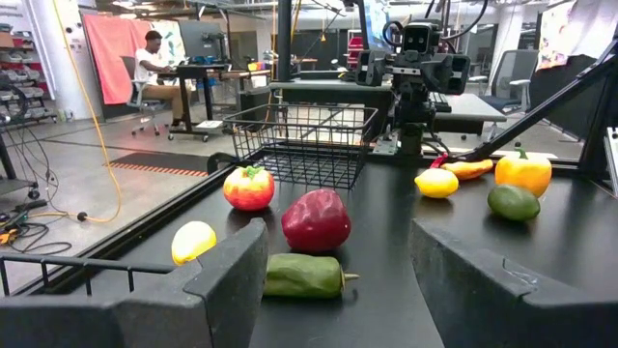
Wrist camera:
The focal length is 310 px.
the point at (237,35)/the point at (544,246) farther from lens: The point at (237,35).
the point at (557,207)/the point at (106,33) farther from lens: The point at (106,33).
the point at (285,26)/the point at (584,162) farther from lens: The point at (285,26).
the point at (106,33) to the point at (584,162) dist: 6079mm.
viewer distance to the point at (50,56): 4932mm.
distance between the point at (285,26) and the point at (544,246): 977mm.
